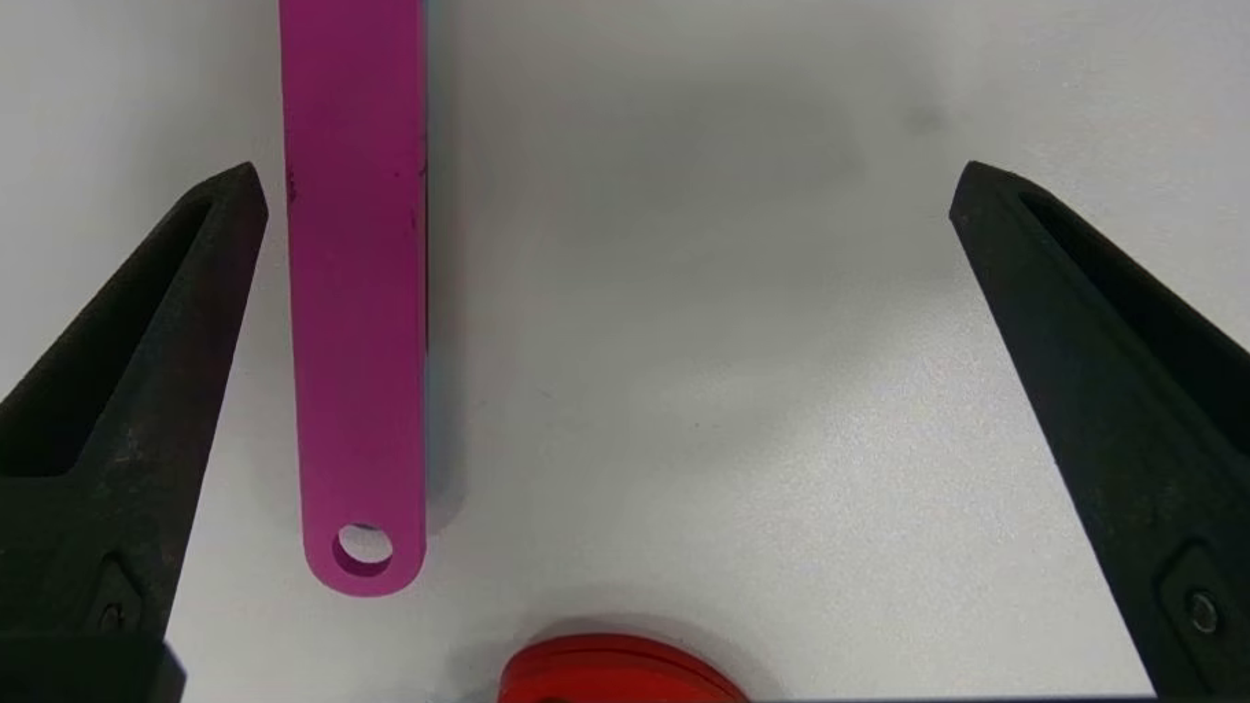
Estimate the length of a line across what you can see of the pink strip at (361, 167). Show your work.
Real span ≈ 2.0 cm
Opposite edges: (286, 170), (424, 166)
Span in pixels = √((424 − 286)² + (170 − 166)²) = 138 px
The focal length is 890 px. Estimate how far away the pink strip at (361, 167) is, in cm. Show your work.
Distance from the camera = focal length × real span / span in pixels = 890 × 2.0 / 138 = 12.9 cm
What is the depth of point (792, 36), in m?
0.134
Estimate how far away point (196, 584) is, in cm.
16.1
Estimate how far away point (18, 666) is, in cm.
5.8
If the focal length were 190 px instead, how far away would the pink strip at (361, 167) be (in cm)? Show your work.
Distance from the camera = focal length × real span / span in pixels = 190 × 2.0 / 138 = 2.8 cm
